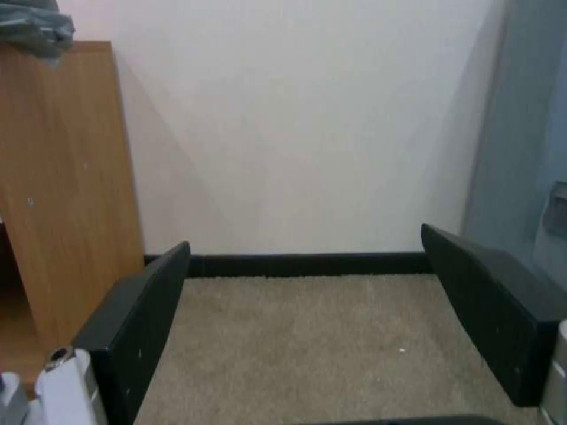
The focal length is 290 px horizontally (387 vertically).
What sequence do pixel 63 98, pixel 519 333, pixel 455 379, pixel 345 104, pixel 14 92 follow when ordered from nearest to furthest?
pixel 519 333, pixel 14 92, pixel 63 98, pixel 455 379, pixel 345 104

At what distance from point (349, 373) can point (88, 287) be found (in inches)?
19.74

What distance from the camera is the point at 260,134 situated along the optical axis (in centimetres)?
67.0

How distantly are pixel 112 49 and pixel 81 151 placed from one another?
0.683 ft

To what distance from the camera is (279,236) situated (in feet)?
2.473

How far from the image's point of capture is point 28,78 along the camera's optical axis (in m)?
0.386

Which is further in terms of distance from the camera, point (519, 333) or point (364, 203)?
point (364, 203)

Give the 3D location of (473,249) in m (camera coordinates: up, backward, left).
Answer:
(-0.009, -0.093, -0.062)

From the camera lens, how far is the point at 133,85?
627 mm

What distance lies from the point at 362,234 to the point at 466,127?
31.2 cm

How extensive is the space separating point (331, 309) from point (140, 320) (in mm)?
646

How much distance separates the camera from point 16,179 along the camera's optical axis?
369 mm

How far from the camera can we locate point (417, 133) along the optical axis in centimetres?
68.2

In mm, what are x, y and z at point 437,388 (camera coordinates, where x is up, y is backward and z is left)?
(-250, -541, -294)

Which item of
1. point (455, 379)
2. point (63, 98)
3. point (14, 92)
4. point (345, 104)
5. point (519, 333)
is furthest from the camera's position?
point (345, 104)

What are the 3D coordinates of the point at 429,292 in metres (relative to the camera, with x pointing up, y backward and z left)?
(-0.155, -0.751, -0.384)

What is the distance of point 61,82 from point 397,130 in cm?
66.2

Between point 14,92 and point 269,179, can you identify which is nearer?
point 14,92

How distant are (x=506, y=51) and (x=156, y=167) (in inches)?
31.62

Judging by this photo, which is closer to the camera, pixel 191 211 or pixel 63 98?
pixel 63 98

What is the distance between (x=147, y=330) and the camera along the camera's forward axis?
0.090 m

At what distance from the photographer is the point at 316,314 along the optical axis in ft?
2.242

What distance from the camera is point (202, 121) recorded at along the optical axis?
2.152ft
